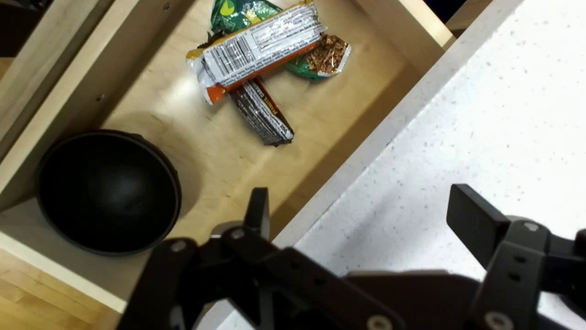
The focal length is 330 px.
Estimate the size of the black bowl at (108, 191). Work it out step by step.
Actual size ~ 12.2 cm
Edge pixels: (37, 192), (180, 192)
Size in pixels = 180 - 37 = 143 px
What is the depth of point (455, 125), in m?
0.214
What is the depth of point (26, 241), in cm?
28.0
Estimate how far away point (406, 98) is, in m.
0.239
